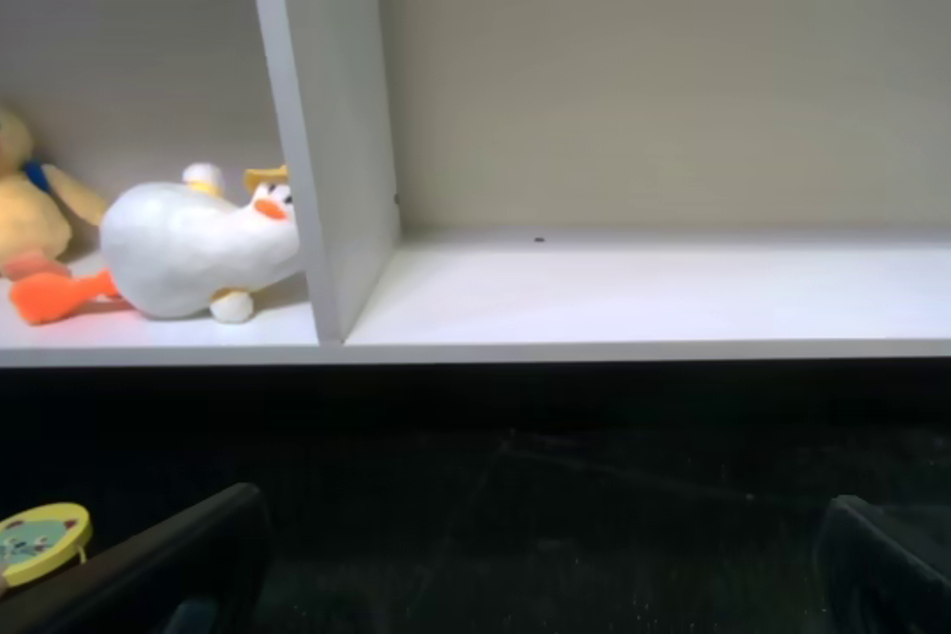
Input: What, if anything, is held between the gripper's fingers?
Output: Nothing is held between them.
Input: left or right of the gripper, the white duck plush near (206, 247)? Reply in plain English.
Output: Relative to the gripper, the white duck plush near (206, 247) is on the left.
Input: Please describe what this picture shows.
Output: The picture shows a white shelf unit with plush toys in its left compartment and an empty right compartment, above a dark area where two black gripper fingers and part of a round yellow object are visible.
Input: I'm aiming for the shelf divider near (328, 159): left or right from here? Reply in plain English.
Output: In this image, the shelf divider near (328, 159) sits on the gripper's left.
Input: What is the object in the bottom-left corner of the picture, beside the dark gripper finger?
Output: It is a round, yellow-rimmed object with a cartoon animal face on it.
